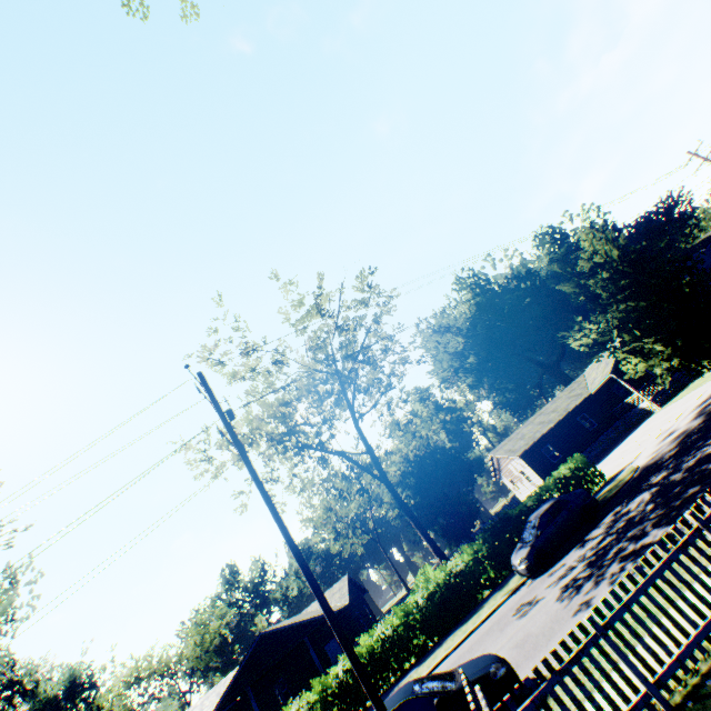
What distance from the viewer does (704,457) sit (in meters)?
12.3

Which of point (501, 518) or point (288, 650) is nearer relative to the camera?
point (501, 518)

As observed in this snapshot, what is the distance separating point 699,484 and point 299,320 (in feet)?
66.5

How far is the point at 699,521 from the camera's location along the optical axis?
19.4 ft

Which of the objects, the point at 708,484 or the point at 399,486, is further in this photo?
the point at 399,486

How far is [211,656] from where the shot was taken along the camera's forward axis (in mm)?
76938

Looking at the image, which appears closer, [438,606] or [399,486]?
[438,606]

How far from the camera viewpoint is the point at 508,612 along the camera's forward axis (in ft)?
45.9

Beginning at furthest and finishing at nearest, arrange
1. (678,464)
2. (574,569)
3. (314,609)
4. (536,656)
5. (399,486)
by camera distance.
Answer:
(399,486), (314,609), (678,464), (574,569), (536,656)

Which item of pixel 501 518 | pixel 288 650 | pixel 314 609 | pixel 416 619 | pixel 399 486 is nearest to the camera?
pixel 416 619

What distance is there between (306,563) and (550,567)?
1183 centimetres

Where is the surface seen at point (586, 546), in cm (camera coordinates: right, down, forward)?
(893, 738, 1377)

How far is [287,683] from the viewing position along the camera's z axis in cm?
2906

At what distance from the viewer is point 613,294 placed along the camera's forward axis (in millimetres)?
10484

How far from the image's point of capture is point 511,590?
15.9m

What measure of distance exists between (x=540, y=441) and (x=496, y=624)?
24.7 meters

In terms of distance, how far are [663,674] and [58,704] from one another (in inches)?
3820

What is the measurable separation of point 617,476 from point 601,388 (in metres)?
20.2

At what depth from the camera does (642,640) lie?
5395mm

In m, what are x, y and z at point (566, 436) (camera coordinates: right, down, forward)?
(20.60, 7.88, 34.78)

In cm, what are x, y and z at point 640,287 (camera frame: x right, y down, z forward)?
(795, -191, 991)

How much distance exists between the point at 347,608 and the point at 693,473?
1136 inches

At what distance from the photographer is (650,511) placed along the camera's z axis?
1180 cm
